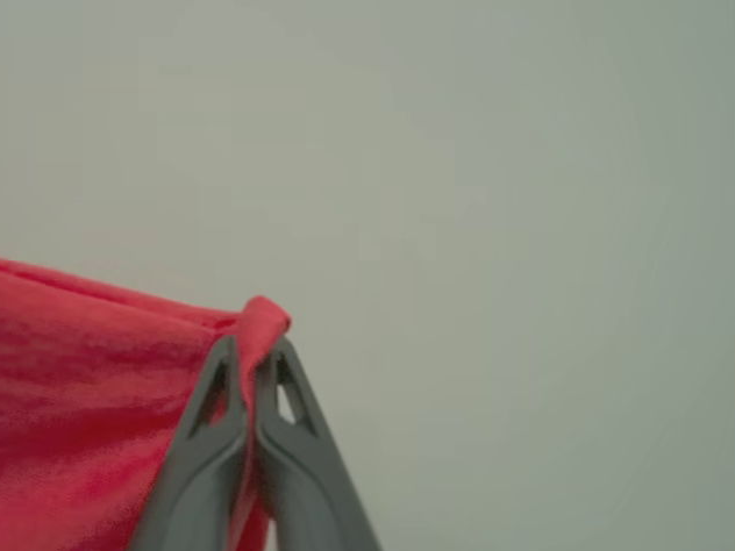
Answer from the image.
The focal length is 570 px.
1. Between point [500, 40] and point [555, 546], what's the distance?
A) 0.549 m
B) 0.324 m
B)
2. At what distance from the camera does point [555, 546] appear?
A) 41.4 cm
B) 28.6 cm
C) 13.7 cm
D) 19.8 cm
A)
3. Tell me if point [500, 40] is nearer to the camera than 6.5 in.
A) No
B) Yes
A)
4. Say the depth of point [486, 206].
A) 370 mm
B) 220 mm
A)
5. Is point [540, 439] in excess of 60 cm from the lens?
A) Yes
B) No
B)
